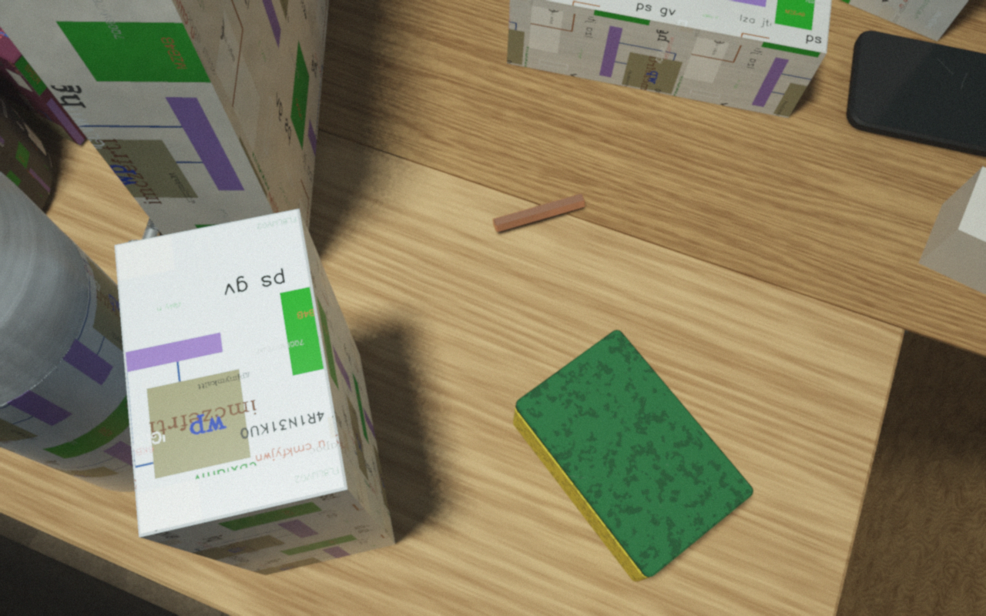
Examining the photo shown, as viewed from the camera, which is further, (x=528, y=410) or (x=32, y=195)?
(x=32, y=195)

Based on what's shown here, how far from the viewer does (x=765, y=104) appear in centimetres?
48.8

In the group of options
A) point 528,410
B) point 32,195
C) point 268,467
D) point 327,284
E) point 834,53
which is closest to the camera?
point 268,467

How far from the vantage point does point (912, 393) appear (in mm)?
1176

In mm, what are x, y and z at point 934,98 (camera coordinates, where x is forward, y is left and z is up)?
(492, -254, 121)

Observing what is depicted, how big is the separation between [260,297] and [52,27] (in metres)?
0.11

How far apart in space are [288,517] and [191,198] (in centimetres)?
16.3

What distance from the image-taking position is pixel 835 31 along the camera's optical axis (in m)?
0.52

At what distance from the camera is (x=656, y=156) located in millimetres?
485

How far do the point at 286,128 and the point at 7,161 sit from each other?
0.475 ft

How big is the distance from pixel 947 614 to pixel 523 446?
2.215 feet

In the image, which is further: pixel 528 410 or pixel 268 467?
pixel 528 410

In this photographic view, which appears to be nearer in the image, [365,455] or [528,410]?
[365,455]

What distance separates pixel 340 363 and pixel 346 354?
33mm

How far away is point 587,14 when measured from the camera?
0.45 m

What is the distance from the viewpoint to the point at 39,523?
1.340ft

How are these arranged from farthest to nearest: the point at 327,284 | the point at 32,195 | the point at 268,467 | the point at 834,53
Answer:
the point at 834,53 → the point at 32,195 → the point at 327,284 → the point at 268,467

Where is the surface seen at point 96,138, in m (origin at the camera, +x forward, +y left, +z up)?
(0.328, 0.152, 0.065)

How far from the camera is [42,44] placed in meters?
0.28

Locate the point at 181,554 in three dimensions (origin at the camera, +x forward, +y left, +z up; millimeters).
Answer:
(404, 147, -116)

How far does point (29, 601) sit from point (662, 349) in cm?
67.4

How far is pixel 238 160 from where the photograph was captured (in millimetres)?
343

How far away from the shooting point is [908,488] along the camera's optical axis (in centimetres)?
107.3
